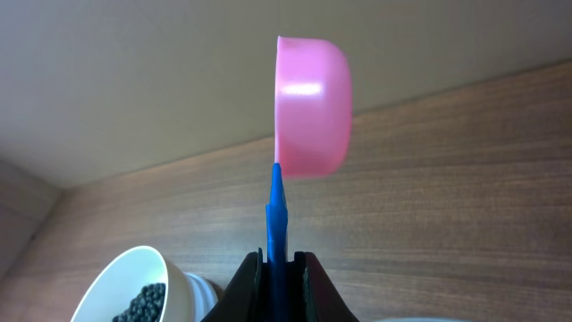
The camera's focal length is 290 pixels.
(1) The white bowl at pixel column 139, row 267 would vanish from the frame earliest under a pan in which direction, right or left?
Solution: right
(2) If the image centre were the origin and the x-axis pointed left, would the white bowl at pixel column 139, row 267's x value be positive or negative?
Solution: positive
